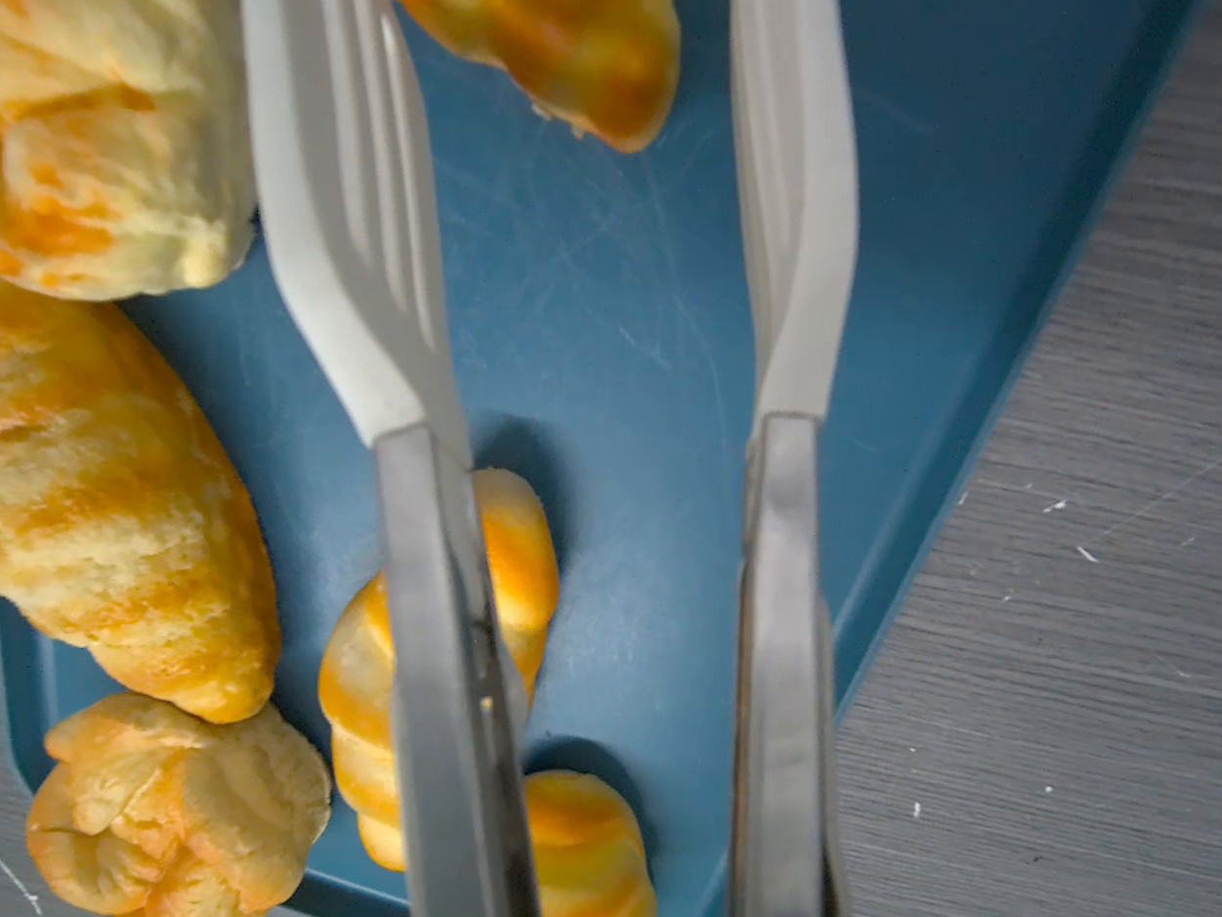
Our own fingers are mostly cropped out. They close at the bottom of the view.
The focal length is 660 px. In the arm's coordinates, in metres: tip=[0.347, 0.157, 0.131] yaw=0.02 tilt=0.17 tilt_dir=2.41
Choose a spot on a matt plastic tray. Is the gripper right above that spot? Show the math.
Matt plastic tray: pixel (1012, 41)
Going straight down, the gripper lands at: (678, 573)
Offset right in the picture ≈ 0.073 m
Offset up in the picture ≈ 0.125 m
Picture right, in the arm's axes = (cos(yaw), sin(yaw)) = (cos(0.02), sin(0.02)) = (1.000, 0.020)
Picture up, in the arm's axes = (-sin(yaw), cos(yaw)) = (-0.020, 1.000)
Move = offset right * picture right + offset up * picture up = 0.073 * (1.000, 0.020) + 0.125 * (-0.020, 1.000) = (0.070, 0.126) m
Target = tip + move = (0.347, 0.157) + (0.070, 0.126) = (0.417, 0.283) m
Distance to move = sqrt(0.070^2 + 0.126^2) = 0.144 m
Lined up (within 0.02 m)? 0.144 >= 0.02, so no
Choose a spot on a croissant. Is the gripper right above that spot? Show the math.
Croissant: pixel (96, 512)
Going straight down, the gripper lands at: (678, 573)
Offset right in the picture ≈ -0.140 m
Offset up in the picture ≈ 0.029 m
Picture right, in the arm's axes = (cos(yaw), sin(yaw)) = (cos(0.02), sin(0.02)) = (1.000, 0.020)
Picture up, in the arm's axes = (-sin(yaw), cos(yaw)) = (-0.020, 1.000)
Move = offset right * picture right + offset up * picture up = -0.140 * (1.000, 0.020) + 0.029 * (-0.020, 1.000) = (-0.141, 0.026) m
Target = tip + move = (0.347, 0.157) + (-0.141, 0.026) = (0.206, 0.183) m
Distance to move = sqrt((-0.141)^2 + 0.026^2) = 0.143 m
Lined up (within 0.02 m)? 0.143 >= 0.02, so no
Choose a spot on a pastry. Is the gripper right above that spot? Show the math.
Pastry: pixel (182, 810)
Going straight down, the gripper lands at: (678, 573)
Offset right in the picture ≈ -0.139 m
Offset up in the picture ≈ -0.056 m
Picture right, in the arm's axes = (cos(yaw), sin(yaw)) = (cos(0.02), sin(0.02)) = (1.000, 0.020)
Picture up, in the arm's axes = (-sin(yaw), cos(yaw)) = (-0.020, 1.000)
Move = offset right * picture right + offset up * picture up = -0.139 * (1.000, 0.020) + (-0.056) * (-0.020, 1.000) = (-0.138, -0.059) m
Target = tip + move = (0.347, 0.157) + (-0.138, -0.059) = (0.209, 0.098) m
Distance to move = sqrt((-0.138)^2 + (-0.059)^2) = 0.150 m
Lined up (within 0.02 m)? 0.150 >= 0.02, so no
